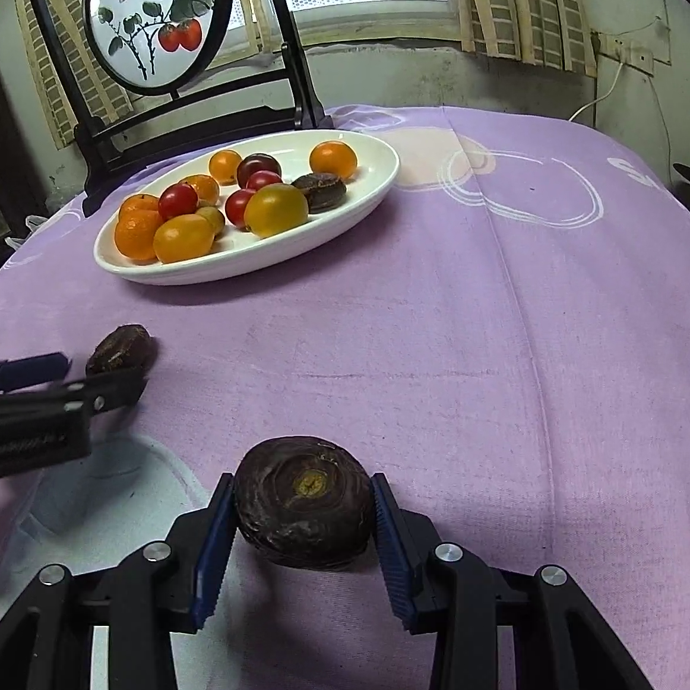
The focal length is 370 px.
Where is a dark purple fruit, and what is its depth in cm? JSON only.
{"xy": [258, 161], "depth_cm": 25.7}
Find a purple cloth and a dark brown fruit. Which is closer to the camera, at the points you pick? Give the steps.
Purple cloth: at (531, 341), depth ~ 14.6 cm
Dark brown fruit: at (303, 493), depth ~ 10.3 cm
Depths: 10.3 < 14.6
Answer: dark brown fruit
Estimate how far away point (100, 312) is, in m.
0.242
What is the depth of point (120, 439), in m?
0.166
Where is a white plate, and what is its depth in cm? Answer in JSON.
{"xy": [237, 252], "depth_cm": 17.9}
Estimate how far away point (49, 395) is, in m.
0.112
